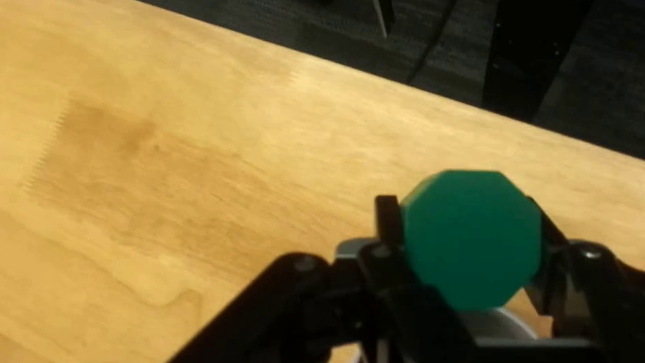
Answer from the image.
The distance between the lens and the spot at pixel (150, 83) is 32.8 cm.
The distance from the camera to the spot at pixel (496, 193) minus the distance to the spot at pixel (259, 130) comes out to -16.3 cm.
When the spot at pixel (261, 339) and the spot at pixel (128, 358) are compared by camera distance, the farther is the spot at pixel (128, 358).
